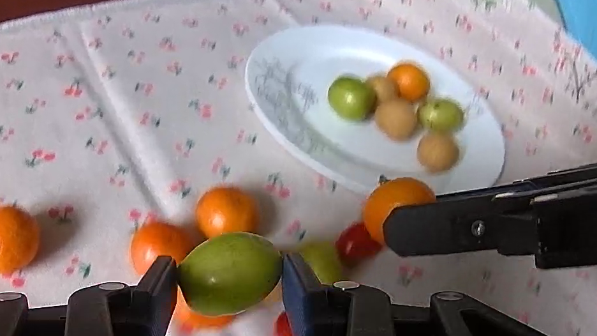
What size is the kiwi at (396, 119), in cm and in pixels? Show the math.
Actual span ≈ 2.9 cm
Endpoints: (390, 100), (403, 140)
Span in pixels = √((403 - 390)² + (140 - 100)²) = 42 px
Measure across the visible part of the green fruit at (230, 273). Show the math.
Actual span ≈ 2.4 cm
Endpoints: (214, 237), (247, 308)
Span in pixels = √((247 - 214)² + (308 - 237)²) = 78 px
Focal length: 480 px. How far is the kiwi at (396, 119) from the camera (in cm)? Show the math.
Depth = focal length × actual span / span in pixels = 480 × 2.9 / 42 = 33.1 cm
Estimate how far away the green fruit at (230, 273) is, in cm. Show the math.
Depth = focal length × actual span / span in pixels = 480 × 2.4 / 78 = 14.8 cm
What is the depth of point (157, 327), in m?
0.106
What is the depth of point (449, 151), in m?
0.287
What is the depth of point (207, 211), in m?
0.231
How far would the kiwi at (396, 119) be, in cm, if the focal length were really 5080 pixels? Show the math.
Depth = focal length × actual span / span in pixels = 5080 × 2.9 / 42 = 350.8 cm
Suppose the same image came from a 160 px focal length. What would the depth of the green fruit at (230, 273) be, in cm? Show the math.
Depth = focal length × actual span / span in pixels = 160 × 2.4 / 78 = 4.9 cm
